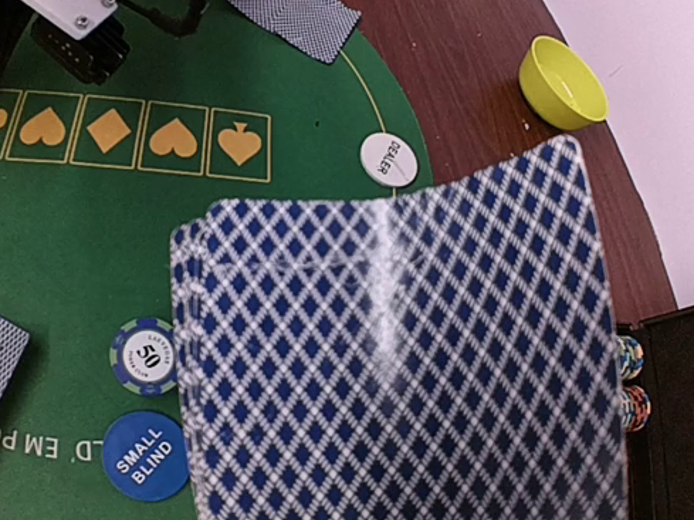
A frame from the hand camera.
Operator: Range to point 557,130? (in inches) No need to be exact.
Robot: 19 in.
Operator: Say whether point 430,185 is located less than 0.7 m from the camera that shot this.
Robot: Yes.
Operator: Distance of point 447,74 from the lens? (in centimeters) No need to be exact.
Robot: 44 cm.
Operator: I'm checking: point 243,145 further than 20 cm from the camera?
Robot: Yes.
